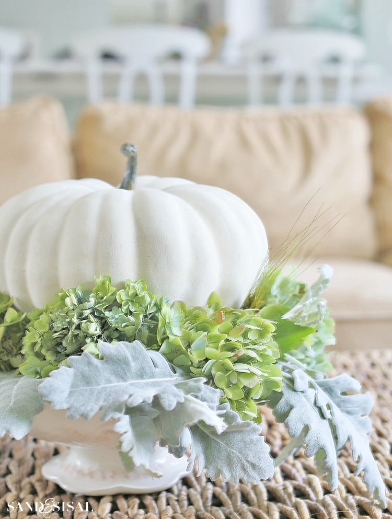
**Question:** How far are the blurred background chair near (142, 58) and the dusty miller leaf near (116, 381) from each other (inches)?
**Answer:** 76.9 inches

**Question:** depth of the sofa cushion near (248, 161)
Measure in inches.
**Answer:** 66.8 inches

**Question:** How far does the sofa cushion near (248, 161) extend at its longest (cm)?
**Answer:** 65.0 centimeters

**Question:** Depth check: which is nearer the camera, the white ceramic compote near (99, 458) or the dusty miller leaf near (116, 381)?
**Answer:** the dusty miller leaf

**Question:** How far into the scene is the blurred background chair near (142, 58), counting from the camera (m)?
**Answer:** 2.452 meters

